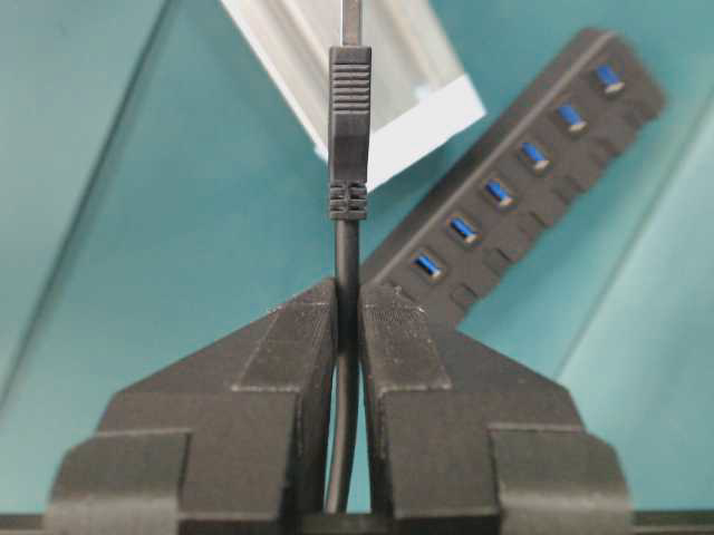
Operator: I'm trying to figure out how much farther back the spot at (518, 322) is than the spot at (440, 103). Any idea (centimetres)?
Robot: approximately 7.2 centimetres
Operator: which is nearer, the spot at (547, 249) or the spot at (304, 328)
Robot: the spot at (304, 328)
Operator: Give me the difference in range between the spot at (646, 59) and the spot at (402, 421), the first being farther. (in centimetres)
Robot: approximately 23.1 centimetres
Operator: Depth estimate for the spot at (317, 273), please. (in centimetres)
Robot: approximately 31.8 centimetres
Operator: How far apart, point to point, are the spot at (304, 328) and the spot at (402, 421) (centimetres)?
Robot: approximately 4.1 centimetres
